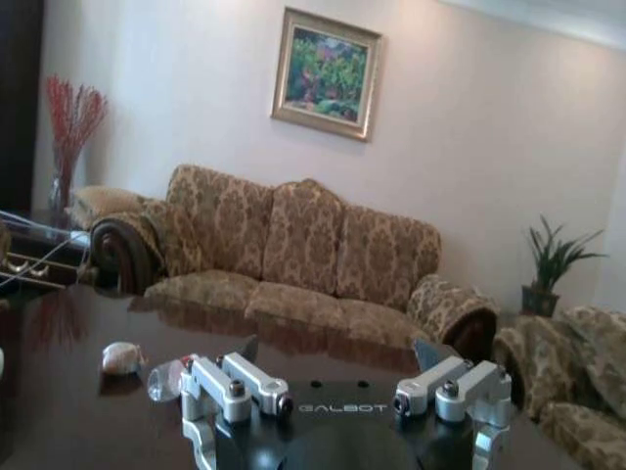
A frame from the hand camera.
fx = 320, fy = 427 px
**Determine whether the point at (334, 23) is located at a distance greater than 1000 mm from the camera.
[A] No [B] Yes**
B

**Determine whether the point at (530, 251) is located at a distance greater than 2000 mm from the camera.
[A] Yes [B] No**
A

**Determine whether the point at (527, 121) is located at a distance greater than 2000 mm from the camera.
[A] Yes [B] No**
A

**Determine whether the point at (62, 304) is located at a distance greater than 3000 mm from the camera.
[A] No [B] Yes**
A

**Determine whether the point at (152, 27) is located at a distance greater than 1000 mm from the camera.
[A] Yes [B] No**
A

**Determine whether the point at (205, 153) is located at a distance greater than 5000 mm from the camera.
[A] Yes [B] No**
B

